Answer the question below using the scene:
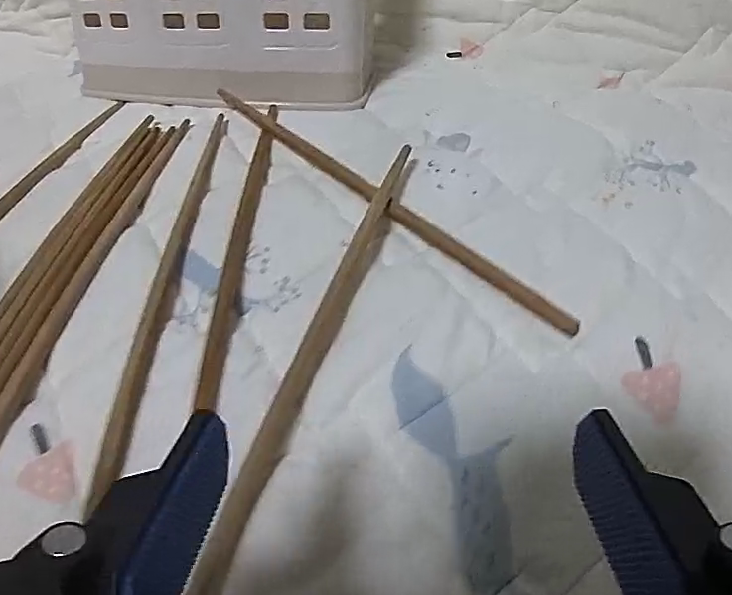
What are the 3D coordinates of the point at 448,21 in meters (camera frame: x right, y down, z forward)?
(0.055, -0.186, 0.381)

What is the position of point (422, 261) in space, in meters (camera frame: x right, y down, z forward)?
(0.023, -0.015, 0.252)

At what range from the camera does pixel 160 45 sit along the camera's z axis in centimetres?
32.2

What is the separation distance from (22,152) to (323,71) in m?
0.188

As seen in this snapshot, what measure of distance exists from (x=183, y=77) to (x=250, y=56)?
47mm

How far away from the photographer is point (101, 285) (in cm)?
24.3

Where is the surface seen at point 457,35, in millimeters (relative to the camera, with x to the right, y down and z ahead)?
(61, -176, 383)

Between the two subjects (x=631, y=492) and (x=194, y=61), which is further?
(x=194, y=61)

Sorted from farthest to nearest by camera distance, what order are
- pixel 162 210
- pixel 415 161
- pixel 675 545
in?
pixel 415 161, pixel 162 210, pixel 675 545

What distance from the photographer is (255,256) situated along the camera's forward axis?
25.4 cm

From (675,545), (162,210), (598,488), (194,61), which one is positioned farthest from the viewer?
(194,61)

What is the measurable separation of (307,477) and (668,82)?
35.1 centimetres

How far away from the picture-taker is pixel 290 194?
28.5 cm

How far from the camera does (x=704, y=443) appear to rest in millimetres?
186

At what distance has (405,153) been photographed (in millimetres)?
303

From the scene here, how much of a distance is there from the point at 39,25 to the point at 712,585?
522 millimetres

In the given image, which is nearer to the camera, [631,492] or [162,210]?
[631,492]

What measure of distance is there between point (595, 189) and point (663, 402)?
12.7 centimetres

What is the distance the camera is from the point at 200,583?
0.526 ft

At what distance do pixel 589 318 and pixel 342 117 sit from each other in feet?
0.601

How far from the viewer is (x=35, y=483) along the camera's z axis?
7.06 inches

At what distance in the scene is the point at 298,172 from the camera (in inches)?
11.70

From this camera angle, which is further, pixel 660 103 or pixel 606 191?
pixel 660 103
